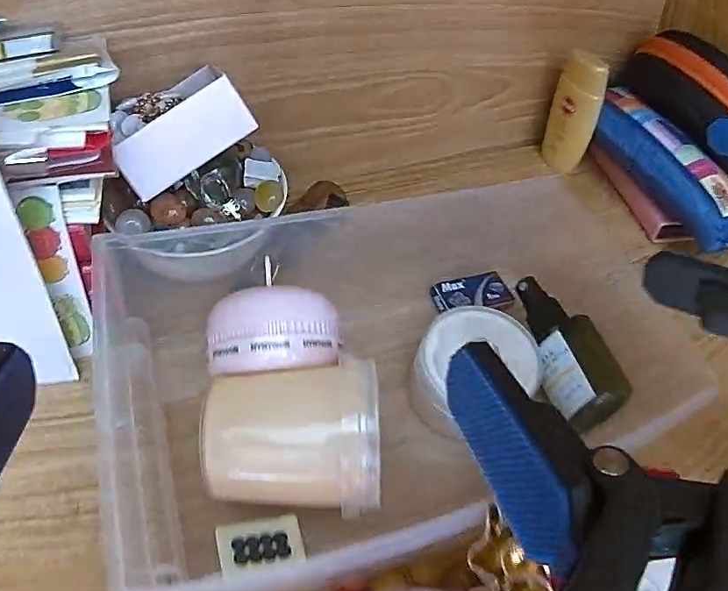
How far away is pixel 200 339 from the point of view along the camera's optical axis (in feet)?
0.926

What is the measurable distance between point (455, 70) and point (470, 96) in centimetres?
3.1

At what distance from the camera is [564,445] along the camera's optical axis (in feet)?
0.282

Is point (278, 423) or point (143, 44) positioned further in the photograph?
point (143, 44)

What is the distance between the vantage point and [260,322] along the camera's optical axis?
0.220 m

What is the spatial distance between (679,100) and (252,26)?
35.2cm

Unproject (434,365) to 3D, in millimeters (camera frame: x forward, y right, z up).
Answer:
(259, 35, -34)

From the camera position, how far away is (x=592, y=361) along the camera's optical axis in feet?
0.851

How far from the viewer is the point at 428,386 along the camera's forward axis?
255mm

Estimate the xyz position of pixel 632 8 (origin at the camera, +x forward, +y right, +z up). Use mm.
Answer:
(409, 267, 245)

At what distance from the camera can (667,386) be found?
1.000 ft

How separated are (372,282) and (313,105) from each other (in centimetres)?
13.2

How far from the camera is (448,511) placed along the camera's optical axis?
0.243 metres

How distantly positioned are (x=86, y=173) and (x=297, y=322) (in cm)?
10.8

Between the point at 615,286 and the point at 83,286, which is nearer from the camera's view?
the point at 83,286

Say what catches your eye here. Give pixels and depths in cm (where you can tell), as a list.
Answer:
- pink domed jar [271,334]: 21.8 cm
- yellow tube [574,112]: 40.1 cm
- clear plastic bin [109,422]
- beige jar [289,446]: 19.2 cm
- small blue box [474,288]: 32.8 cm

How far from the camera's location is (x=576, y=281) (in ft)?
1.177

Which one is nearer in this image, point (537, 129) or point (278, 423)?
point (278, 423)
